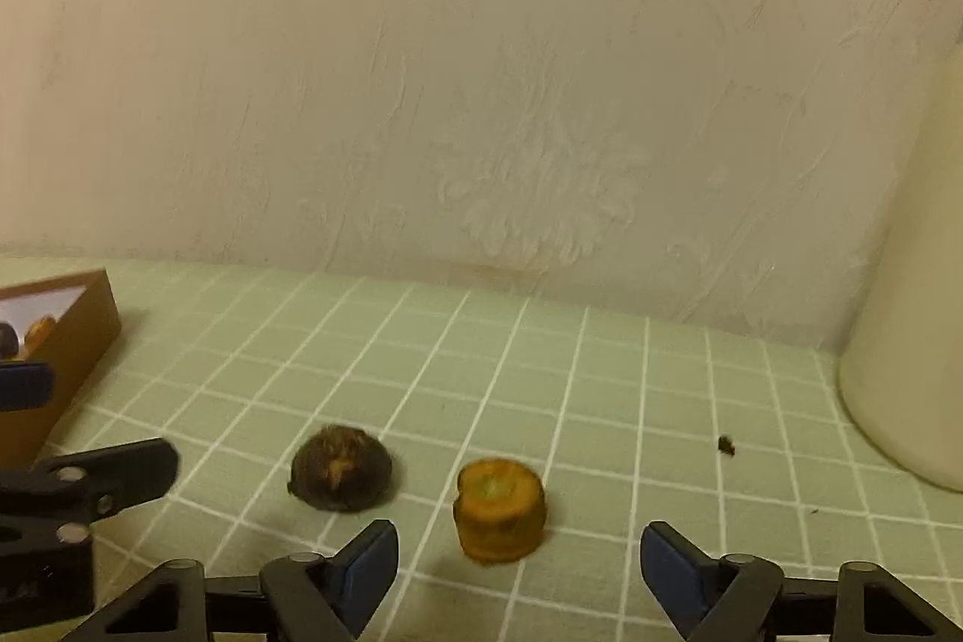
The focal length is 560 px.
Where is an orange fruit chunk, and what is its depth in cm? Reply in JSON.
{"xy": [499, 508], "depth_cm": 18.8}
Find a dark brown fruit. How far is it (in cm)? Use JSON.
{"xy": [340, 470], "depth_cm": 20.2}
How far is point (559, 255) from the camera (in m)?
0.363
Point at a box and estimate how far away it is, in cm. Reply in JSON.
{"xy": [57, 344], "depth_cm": 23.5}
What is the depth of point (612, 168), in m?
0.322
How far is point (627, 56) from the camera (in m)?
0.278
